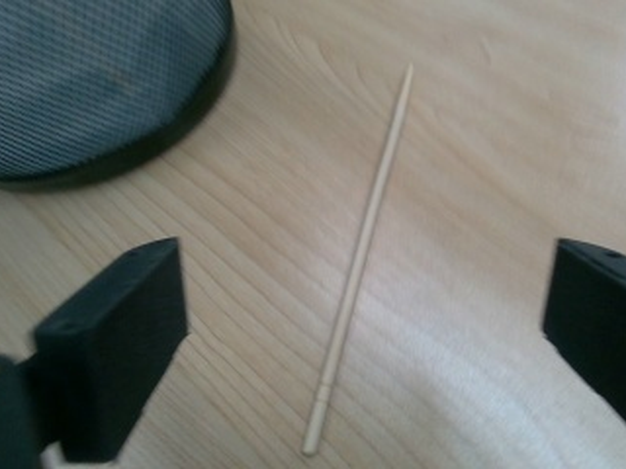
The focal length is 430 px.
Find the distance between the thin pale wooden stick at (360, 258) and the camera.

187 millimeters

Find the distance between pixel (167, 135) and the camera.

225 millimeters

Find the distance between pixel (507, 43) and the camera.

238 millimeters

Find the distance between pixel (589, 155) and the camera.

200 millimeters

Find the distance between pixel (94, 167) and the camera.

215 millimeters

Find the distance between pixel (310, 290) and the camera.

184 millimeters

